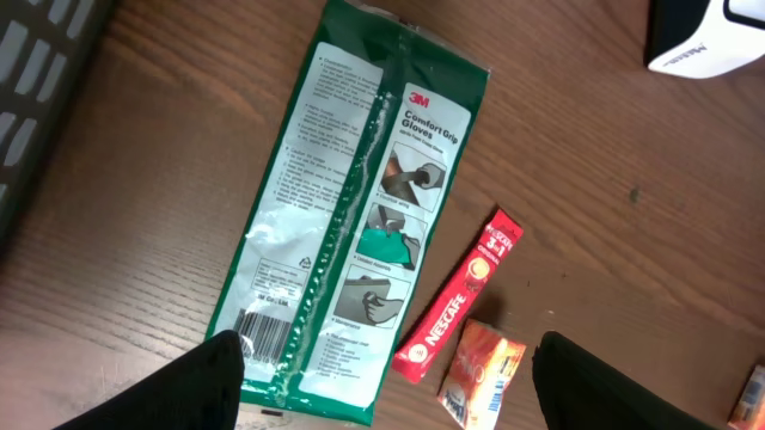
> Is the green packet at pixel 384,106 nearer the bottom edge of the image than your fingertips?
No.
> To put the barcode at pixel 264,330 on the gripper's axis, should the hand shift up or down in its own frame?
To aim directly at the barcode at pixel 264,330, the end effector must shift, in its own frame, down.
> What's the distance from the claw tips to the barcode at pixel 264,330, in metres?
About 0.198 m from the barcode at pixel 264,330.
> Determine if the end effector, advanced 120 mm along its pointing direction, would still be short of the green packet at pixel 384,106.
Yes.
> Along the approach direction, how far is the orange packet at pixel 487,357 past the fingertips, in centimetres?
I'd say 14.0 cm.
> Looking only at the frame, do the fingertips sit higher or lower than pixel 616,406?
The fingertips are higher in the frame.
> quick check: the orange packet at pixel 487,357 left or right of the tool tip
It's right for the orange packet at pixel 487,357.
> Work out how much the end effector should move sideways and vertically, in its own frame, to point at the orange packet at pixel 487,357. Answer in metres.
It's 0.075 m to the right and 0.147 m down.
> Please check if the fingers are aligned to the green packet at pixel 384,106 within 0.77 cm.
No.
